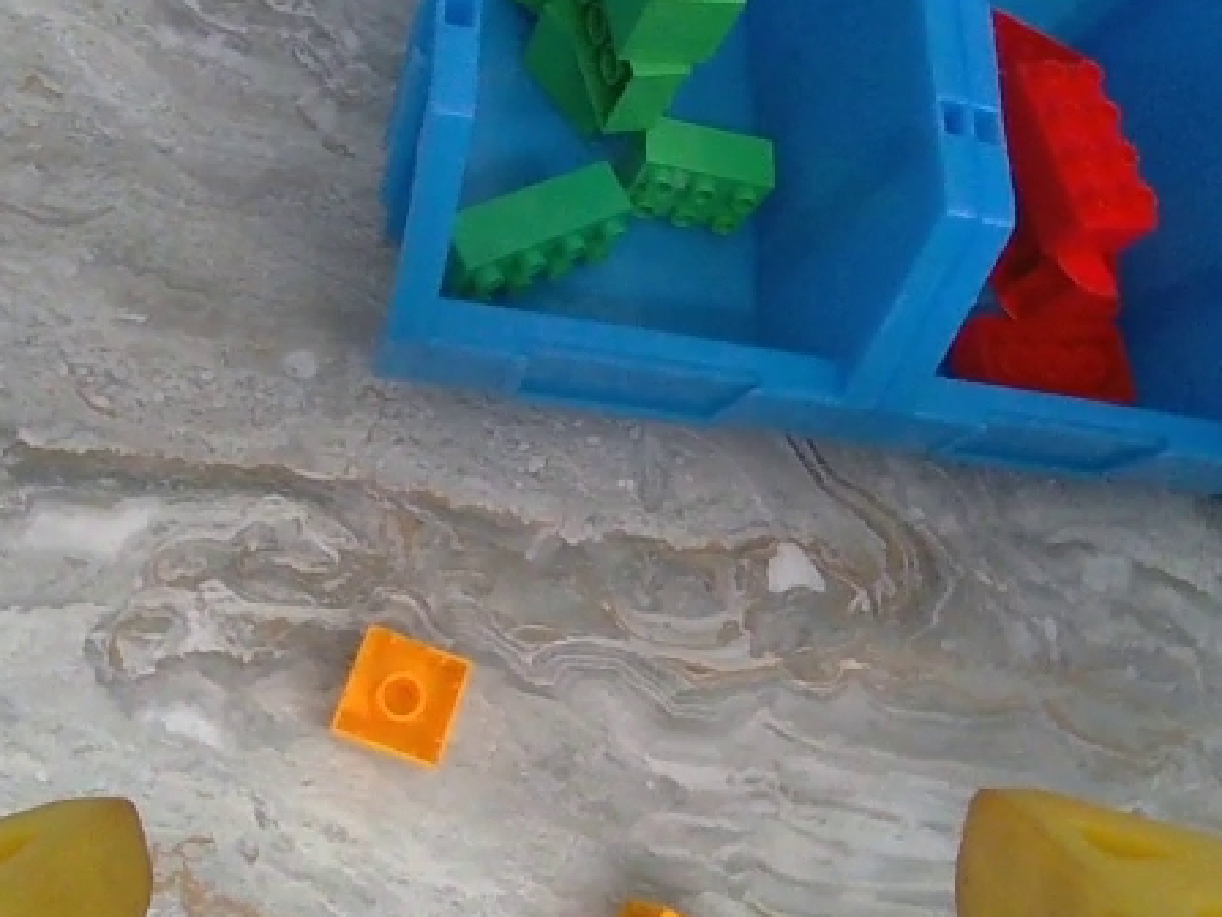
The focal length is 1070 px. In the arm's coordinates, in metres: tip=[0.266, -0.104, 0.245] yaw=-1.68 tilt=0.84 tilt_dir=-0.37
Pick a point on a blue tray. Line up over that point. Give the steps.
Blue tray: pixel (631, 369)
Spot straight below the gripper: (322, 853)
Offset right in the image ≈ 0.076 m
Offset up in the image ≈ 0.135 m
Image right, in the arm's axes = (cos(yaw), sin(yaw)) = (cos(-1.68), sin(-1.68)) = (-0.109, -0.994)
Image up, in the arm's axes = (-sin(yaw), cos(yaw)) = (0.994, -0.109)
Move = offset right × image right + offset up × image up = 0.076 × (-0.109, -0.994) + 0.135 × (0.994, -0.109) = (0.126, -0.090) m
New position = tip + move = (0.266, -0.104) + (0.126, -0.090) = (0.392, -0.194) m
Length of the move = √(0.126² + (-0.090)²) = 0.155 m
Lined up to begin with (within 0.02 m)? 0.155 ≥ 0.02, so no
